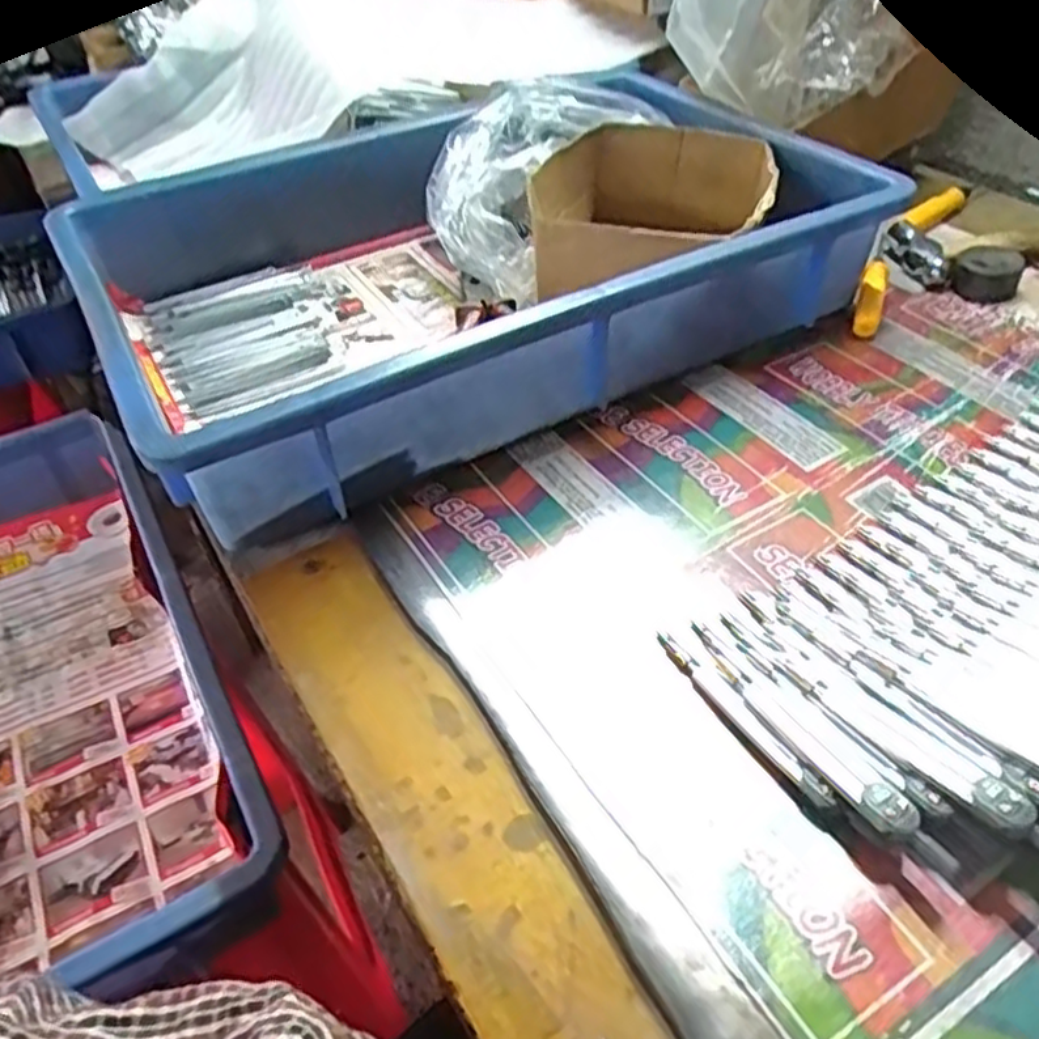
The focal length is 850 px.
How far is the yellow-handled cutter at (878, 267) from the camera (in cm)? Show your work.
Opposite edges: (955, 185), (853, 333)
Actual span across the line of sight ≈ 11.8 cm
Apparent span = √((955 − 853)² + (333 − 185)²) = 180 px
Depth = focal length × actual span ÷ apparent span = 850 × 11.8 ÷ 180 = 55.7 cm
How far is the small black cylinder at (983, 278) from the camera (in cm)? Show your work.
Opposite edges: (950, 269), (1025, 269)
Actual span across the line of sight ≈ 4.7 cm
Apparent span = 1025 − 950 = 75 px
Depth = focal length × actual span ÷ apparent span = 850 × 4.7 ÷ 75 = 53.3 cm
